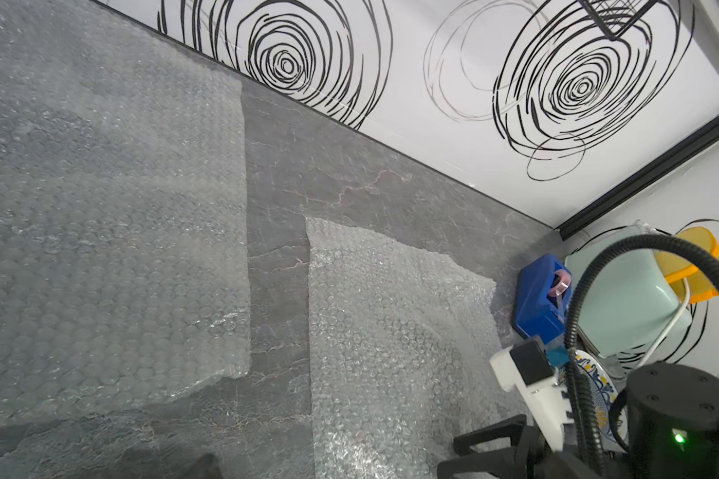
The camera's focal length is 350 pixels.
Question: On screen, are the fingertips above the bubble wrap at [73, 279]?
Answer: No.

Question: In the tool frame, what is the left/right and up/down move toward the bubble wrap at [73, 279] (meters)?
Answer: Shift 0.22 m left and 0.03 m down.

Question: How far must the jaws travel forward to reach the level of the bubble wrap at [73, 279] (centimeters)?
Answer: The bubble wrap at [73, 279] is 15 cm ahead.

